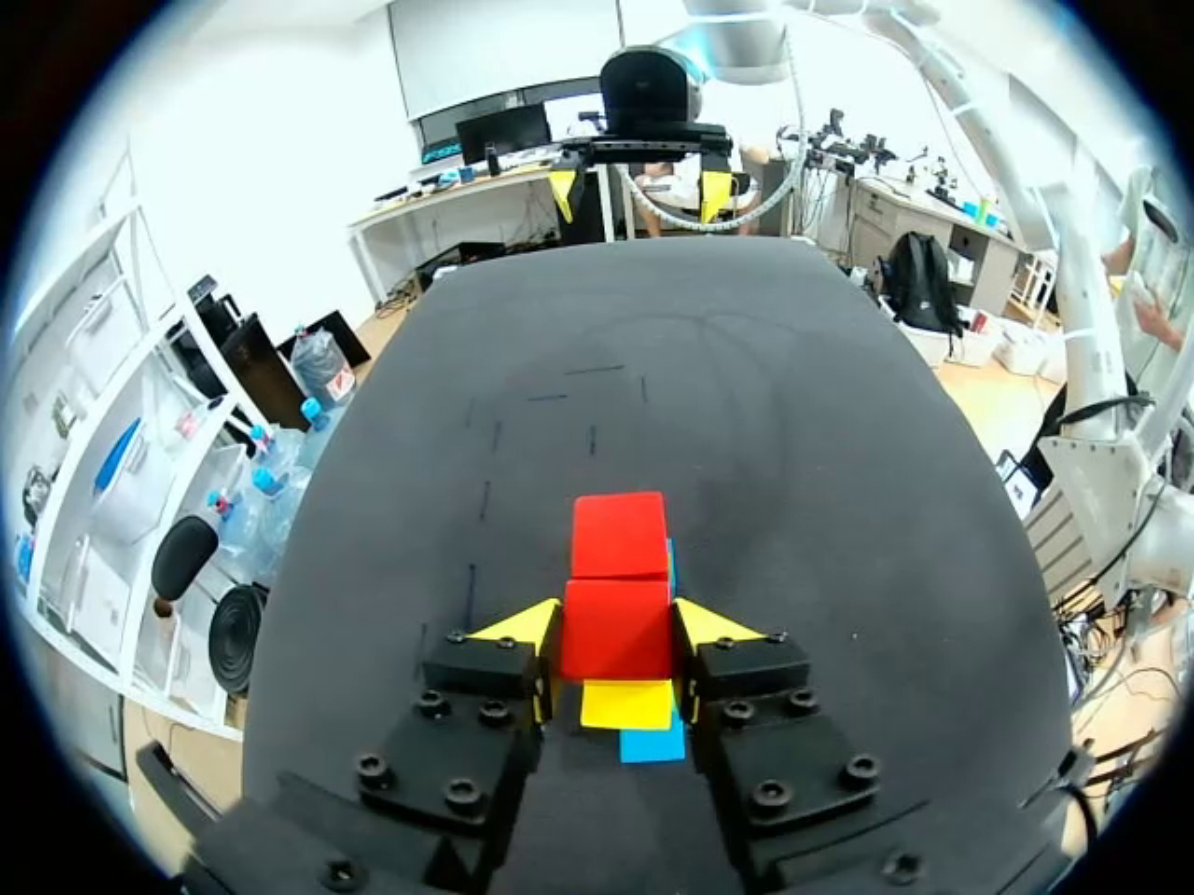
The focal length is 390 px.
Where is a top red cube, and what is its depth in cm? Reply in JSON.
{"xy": [620, 530], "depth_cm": 12.6}
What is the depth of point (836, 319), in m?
0.406
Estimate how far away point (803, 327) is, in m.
0.398
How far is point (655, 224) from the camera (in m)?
2.128
